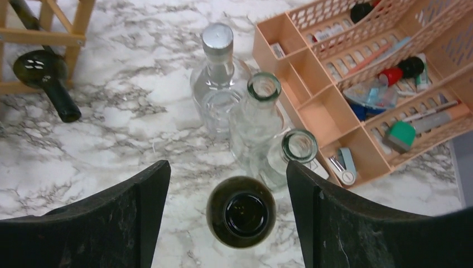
How far off is the wine bottle seen at (40,67) from the hand's fingertips?
a) 27.2 centimeters
b) 41.7 centimeters
c) 17.8 centimeters
b
How far off is the small bottle seen at (256,121) from the hand's fingertips?
a) 15.4 centimeters
b) 10.8 centimeters
c) 22.1 centimeters
b
How far off is the rack seen at (312,65) from the hand's fingertips?
a) 50.0 centimeters
b) 34.4 centimeters
b
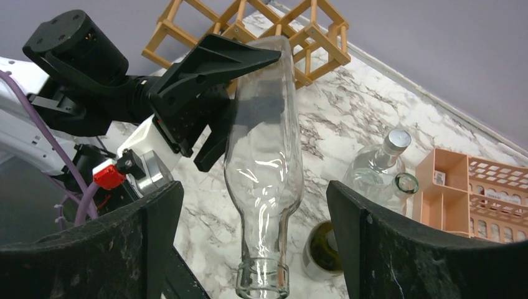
How far off is the bottle seen at (263,164) from the hand's fingertips?
a) 7.1 centimeters
b) 3.7 centimeters
b
